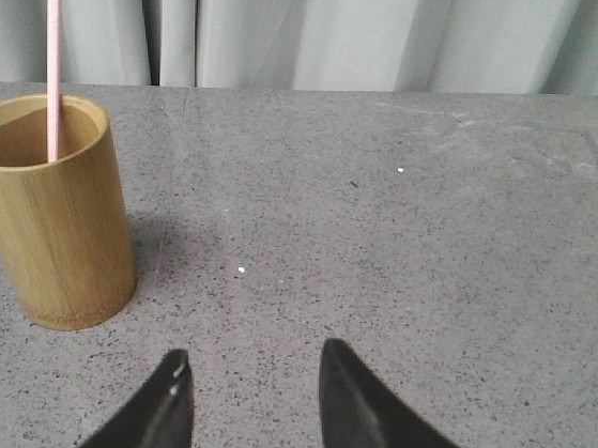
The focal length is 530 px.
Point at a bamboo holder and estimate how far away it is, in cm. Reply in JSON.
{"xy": [54, 210], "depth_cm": 27.9}
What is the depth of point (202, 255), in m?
0.406
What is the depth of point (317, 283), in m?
0.389
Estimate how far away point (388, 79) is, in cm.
62.4
